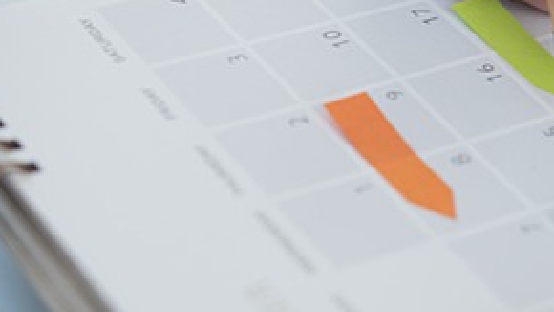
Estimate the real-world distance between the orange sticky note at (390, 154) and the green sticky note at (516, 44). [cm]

5.9 centimetres.

